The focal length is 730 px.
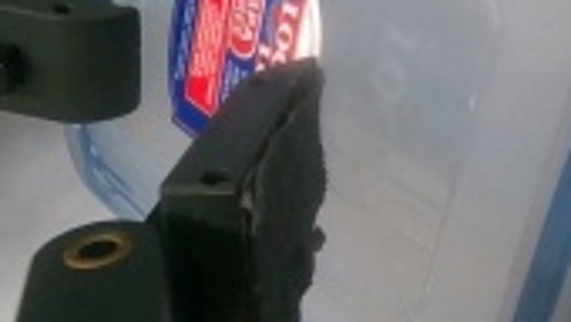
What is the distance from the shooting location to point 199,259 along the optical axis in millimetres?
71

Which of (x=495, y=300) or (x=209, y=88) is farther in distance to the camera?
(x=209, y=88)

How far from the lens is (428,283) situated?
9.2 cm

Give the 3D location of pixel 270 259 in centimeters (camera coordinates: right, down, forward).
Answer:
(-0.1, 1.0, 7.6)

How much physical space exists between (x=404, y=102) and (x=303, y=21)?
0.020 m

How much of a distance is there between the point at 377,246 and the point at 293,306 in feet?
0.059

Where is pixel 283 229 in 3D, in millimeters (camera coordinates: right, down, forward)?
(0, 7, 81)

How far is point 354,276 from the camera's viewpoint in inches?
4.01

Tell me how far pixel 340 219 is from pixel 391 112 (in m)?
0.018

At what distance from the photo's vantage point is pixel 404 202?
3.65 inches

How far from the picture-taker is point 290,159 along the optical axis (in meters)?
0.082

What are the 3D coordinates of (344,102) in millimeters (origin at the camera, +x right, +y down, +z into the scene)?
(8, -8, 98)

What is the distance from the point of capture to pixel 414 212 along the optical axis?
3.61 inches

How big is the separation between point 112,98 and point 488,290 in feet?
0.272

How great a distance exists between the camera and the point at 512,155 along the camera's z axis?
3.11 inches

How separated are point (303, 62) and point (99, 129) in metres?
0.084

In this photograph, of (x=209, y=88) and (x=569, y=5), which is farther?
(x=209, y=88)

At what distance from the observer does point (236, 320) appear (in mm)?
73

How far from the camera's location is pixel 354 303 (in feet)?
0.336
